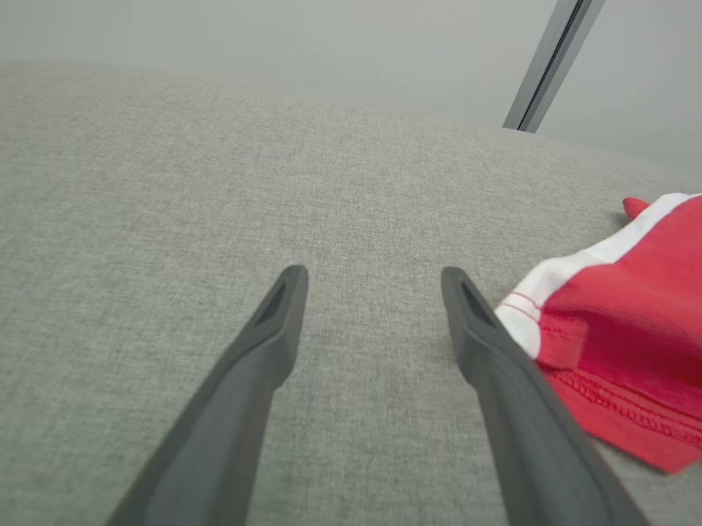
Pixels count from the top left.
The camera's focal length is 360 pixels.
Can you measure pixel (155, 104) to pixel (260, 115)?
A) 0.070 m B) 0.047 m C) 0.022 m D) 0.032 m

A

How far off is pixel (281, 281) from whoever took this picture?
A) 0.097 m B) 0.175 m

A

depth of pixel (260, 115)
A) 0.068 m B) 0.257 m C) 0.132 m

B

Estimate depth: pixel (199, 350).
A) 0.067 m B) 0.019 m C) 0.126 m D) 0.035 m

C

